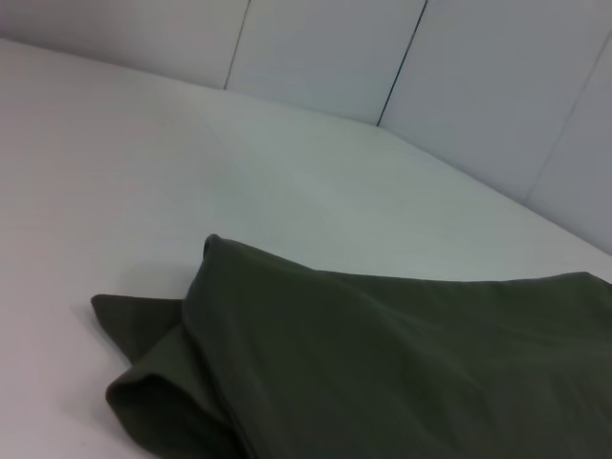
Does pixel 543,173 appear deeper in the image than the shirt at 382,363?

yes

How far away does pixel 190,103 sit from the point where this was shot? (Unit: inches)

approximately 33.1 inches

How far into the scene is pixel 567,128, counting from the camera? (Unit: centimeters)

approximately 96.6 centimeters

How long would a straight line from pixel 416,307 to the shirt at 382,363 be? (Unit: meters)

approximately 0.150 meters

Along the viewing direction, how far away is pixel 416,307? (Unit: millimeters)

approximately 439 millimeters

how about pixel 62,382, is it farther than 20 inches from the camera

no

